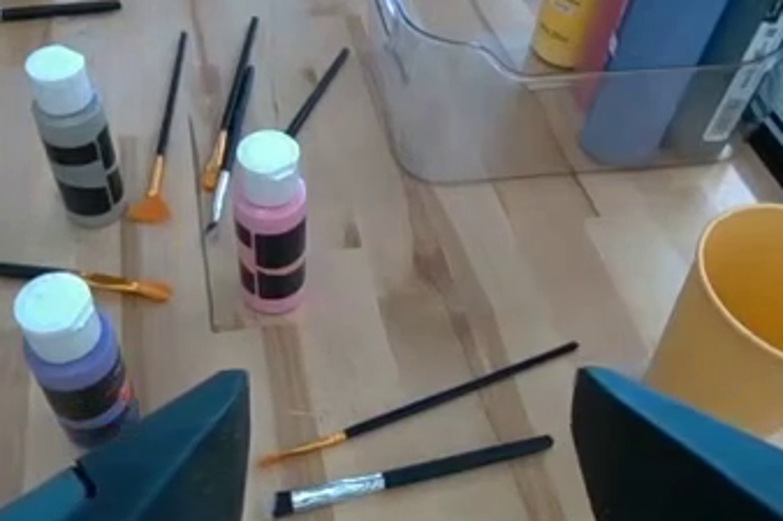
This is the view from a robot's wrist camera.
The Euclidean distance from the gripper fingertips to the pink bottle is 23cm.
